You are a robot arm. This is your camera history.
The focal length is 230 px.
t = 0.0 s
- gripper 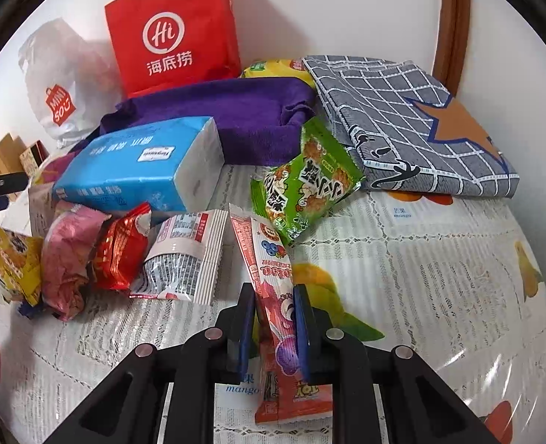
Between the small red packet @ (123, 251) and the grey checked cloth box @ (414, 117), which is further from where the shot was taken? The grey checked cloth box.
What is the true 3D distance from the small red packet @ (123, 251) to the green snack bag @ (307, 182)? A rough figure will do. Roughly 12 centimeters.
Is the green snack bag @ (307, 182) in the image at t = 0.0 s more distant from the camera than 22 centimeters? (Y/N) N.
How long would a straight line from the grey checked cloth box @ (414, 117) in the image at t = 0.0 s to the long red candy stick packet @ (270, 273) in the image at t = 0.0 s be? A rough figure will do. Roughly 30 centimeters.
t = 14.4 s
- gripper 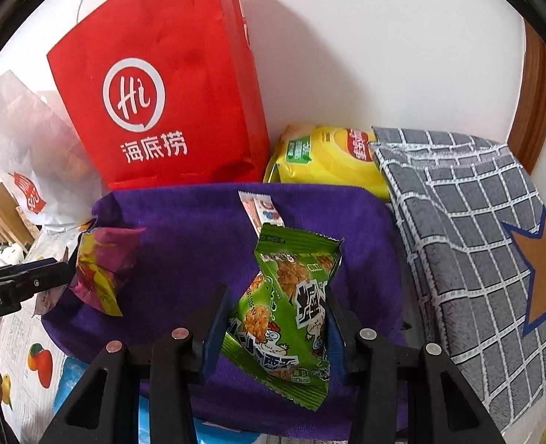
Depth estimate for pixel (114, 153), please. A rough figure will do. Roughly 22 centimeters.
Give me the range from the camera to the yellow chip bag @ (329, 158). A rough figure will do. Roughly 24 centimeters.
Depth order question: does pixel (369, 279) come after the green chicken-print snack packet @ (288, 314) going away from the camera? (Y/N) Y.
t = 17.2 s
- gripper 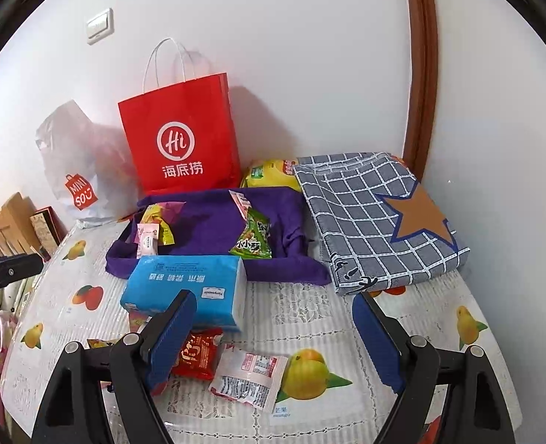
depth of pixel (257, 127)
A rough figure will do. Roughly 51 centimeters.
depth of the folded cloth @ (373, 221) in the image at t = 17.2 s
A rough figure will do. Roughly 37 centimeters.
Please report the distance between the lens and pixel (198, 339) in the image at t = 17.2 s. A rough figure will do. Roughly 22 centimeters.
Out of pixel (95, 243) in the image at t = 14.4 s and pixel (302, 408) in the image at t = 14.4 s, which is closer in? Pixel (302, 408) in the image at t = 14.4 s.
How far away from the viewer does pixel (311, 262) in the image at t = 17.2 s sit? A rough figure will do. Roughly 31 centimeters.
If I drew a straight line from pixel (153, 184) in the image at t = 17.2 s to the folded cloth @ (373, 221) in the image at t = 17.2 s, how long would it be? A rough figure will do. Roughly 46 centimeters.
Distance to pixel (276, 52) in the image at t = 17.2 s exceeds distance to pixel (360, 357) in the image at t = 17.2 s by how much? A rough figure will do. Roughly 19 centimeters.
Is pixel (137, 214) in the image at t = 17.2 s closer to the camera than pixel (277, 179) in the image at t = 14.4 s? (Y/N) N.
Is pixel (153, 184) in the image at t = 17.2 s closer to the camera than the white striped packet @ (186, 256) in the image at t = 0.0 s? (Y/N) N.
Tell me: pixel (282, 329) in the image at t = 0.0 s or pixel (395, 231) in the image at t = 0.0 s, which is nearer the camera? Pixel (282, 329) in the image at t = 0.0 s.
